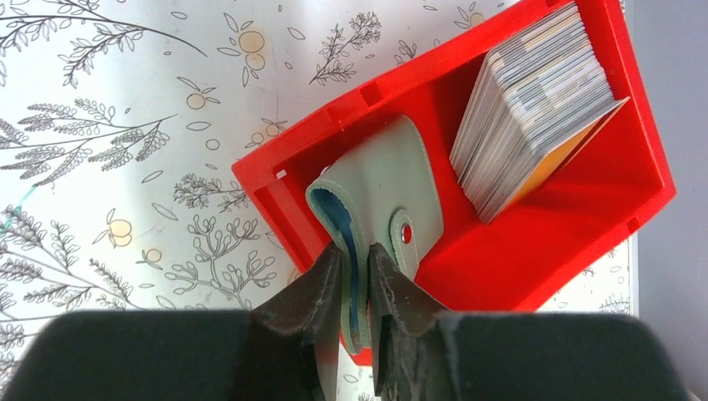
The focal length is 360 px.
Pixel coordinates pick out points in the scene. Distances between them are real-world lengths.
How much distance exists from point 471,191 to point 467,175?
0.012 m

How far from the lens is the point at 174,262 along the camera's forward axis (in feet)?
0.610

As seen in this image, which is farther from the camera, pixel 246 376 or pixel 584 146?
pixel 584 146

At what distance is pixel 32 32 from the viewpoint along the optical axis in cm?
16.0

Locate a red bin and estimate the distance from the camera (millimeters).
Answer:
[518,251], 188 millimeters

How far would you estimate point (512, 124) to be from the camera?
0.514ft

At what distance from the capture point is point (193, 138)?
0.183 meters

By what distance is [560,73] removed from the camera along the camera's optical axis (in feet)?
0.518

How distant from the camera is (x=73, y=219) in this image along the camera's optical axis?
0.561 feet

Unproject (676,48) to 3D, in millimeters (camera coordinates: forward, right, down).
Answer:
(273, 244, -119)

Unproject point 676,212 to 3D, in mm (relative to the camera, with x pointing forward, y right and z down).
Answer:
(289, 258, 6)

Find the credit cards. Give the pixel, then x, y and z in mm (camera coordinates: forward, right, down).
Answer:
(534, 108), at (155, 76, -42)

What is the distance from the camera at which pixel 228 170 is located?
0.190 m

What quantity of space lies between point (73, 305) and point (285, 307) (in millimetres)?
157

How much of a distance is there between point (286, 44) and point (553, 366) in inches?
7.81

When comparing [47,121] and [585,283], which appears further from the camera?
[585,283]

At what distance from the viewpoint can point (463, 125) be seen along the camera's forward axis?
0.618 feet

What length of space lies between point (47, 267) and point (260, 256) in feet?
0.324

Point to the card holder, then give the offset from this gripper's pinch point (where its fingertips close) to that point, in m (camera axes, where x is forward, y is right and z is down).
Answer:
[384, 185], offset (0.004, 0.012, -0.027)
